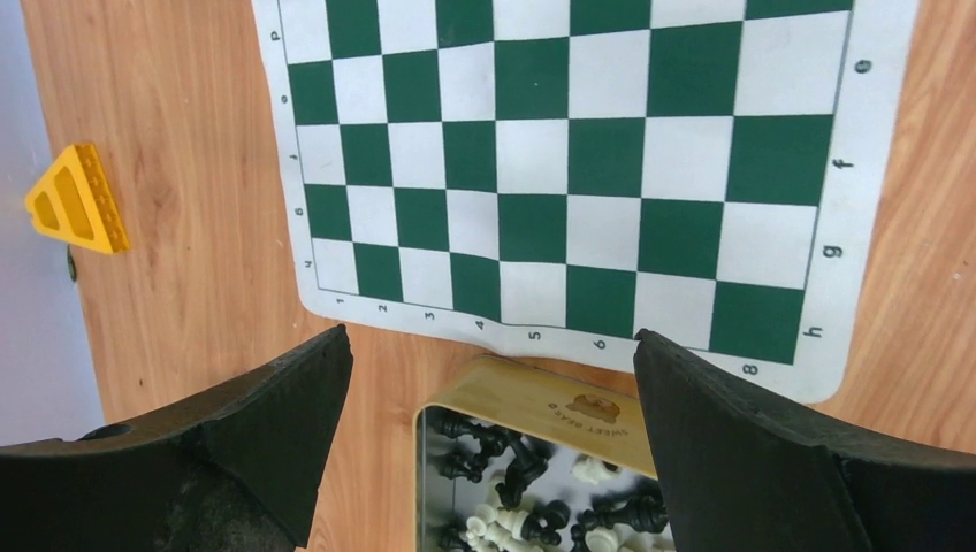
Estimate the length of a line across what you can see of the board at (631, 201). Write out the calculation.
Actual size ≈ 33.4 cm
Edge pixels: (284, 201), (877, 201)
Size in the image = 877 - 284 = 593 px
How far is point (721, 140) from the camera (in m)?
0.217
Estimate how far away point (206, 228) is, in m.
0.393
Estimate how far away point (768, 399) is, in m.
0.095
